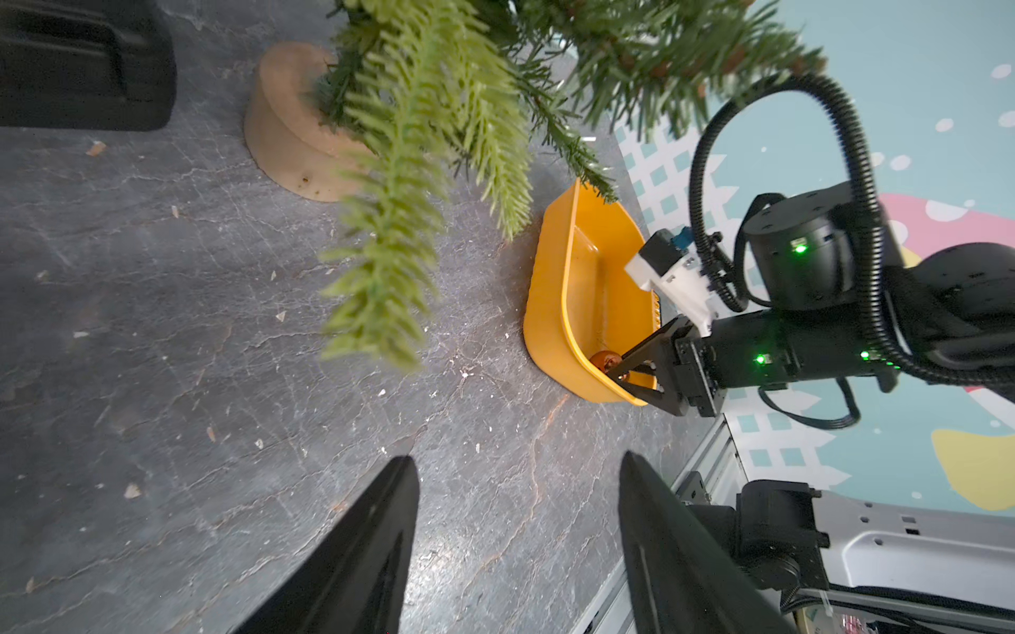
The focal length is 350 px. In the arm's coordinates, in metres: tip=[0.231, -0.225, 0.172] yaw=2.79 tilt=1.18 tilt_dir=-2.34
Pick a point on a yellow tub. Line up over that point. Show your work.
Yellow tub: pixel (590, 313)
Spot straight below the gripper: (309, 522)
Error right in the picture ≈ 0.283 m
Error up in the picture ≈ 0.227 m
Picture right, in the arm's axes = (cos(yaw), sin(yaw)) = (cos(2.79), sin(2.79)) = (-0.939, 0.344)
Picture up, in the arm's axes = (-sin(yaw), cos(yaw)) = (-0.344, -0.939)
Move = error right · picture right + error up · picture up = 0.283 · (-0.939, 0.344) + 0.227 · (-0.344, -0.939) = (-0.344, -0.116) m
Goal = tip + move = (0.231, -0.225) + (-0.344, -0.116) = (-0.113, -0.341) m
Distance to move = √((-0.344)² + (-0.116)²) = 0.363 m
Lined up already (within 0.02 m)? 0.363 ≥ 0.02, so no
